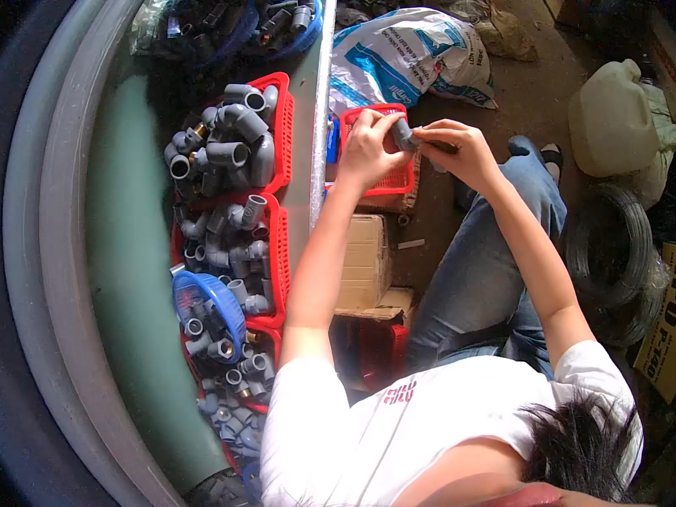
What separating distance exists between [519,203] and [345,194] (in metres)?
0.248

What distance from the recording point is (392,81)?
29.58 inches

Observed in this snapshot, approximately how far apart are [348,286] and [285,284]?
0.344 meters

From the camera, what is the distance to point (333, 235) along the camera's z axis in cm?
36.4

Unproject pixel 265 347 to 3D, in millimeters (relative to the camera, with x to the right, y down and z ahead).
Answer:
(-132, 169, 436)

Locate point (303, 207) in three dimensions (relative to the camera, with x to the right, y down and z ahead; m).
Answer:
(-0.056, -0.075, 0.419)

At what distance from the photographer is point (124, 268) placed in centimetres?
40.2

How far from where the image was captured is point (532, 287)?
0.299 metres

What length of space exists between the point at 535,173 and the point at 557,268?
6.13 inches

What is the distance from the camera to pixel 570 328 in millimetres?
232

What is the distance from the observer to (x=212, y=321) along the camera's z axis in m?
0.391

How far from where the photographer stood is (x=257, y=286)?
0.420m

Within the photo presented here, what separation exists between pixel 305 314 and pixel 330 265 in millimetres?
78

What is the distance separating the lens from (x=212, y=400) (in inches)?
17.86

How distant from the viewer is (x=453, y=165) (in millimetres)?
316

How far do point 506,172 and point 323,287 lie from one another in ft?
1.101

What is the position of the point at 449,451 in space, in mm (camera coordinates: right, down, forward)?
(93, 166, 156)
